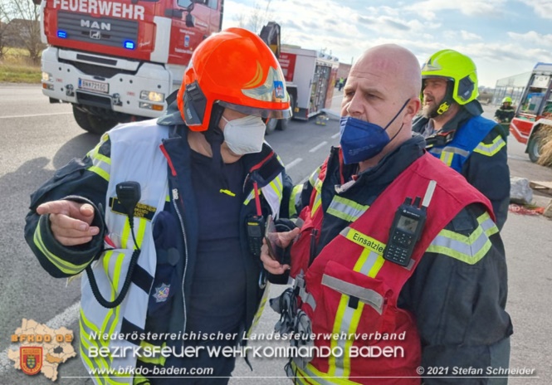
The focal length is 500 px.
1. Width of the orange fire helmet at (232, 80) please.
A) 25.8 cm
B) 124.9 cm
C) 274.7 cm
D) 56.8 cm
A)
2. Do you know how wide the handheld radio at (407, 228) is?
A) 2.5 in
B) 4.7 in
A)
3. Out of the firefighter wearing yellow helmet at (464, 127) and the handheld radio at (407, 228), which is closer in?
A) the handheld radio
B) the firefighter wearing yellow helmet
A)
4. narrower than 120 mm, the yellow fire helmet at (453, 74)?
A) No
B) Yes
A)
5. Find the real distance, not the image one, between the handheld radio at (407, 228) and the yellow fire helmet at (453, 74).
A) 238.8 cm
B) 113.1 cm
B)
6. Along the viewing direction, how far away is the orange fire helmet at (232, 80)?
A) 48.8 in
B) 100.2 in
A)
